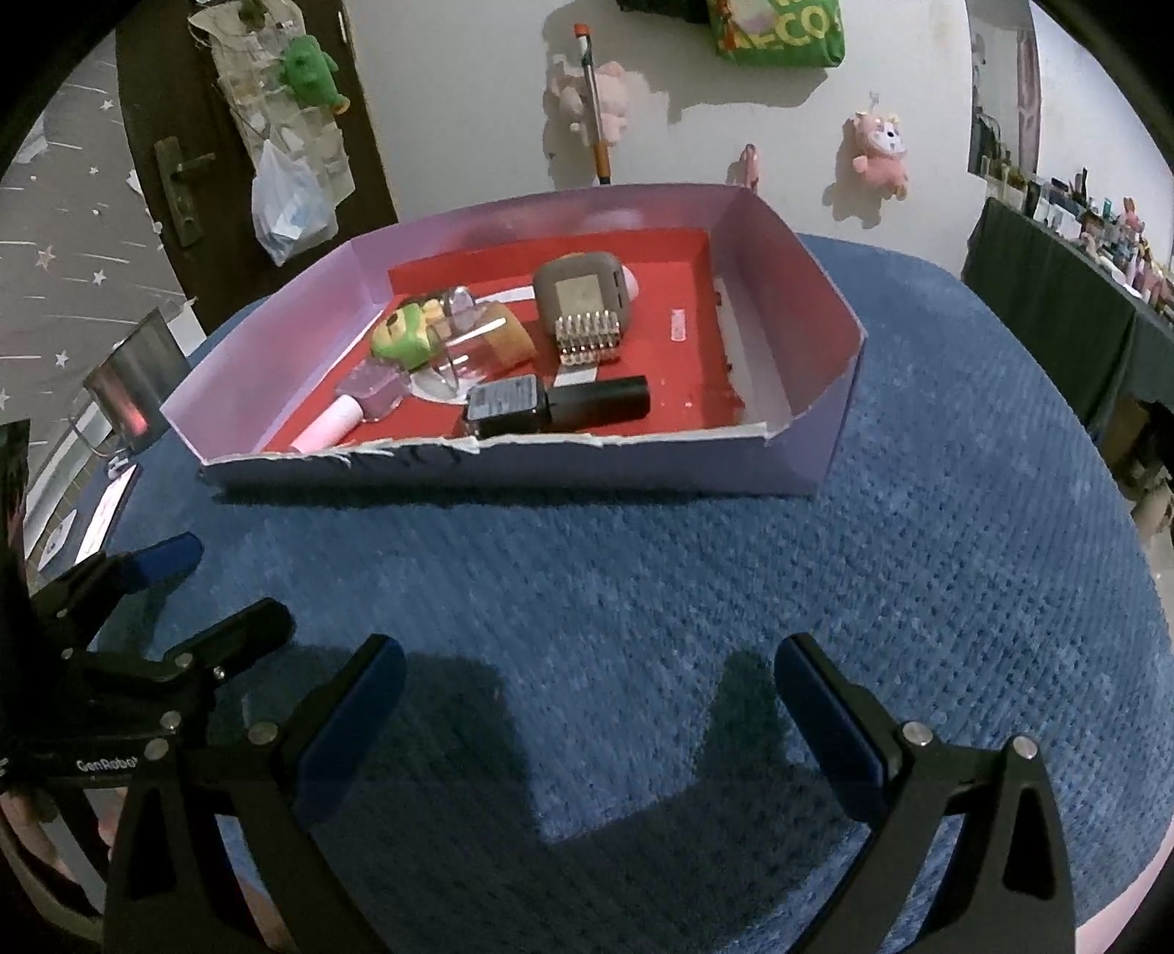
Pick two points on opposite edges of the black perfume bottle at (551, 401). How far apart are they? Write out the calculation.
Real size ≈ 7.6 cm
Endpoints: (464, 409), (649, 394)
Size in pixels = √((649 - 464)² + (409 - 394)²) = 186 px
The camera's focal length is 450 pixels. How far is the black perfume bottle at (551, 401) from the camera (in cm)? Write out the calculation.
Depth = focal length × real size / size in pixels = 450 × 7.6 / 186 = 18.4 cm
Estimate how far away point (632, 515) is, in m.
0.159
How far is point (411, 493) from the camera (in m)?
0.180
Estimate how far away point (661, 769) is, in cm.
10.5
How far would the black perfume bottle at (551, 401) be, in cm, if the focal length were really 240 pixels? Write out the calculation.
Depth = focal length × real size / size in pixels = 240 × 7.6 / 186 = 9.8 cm
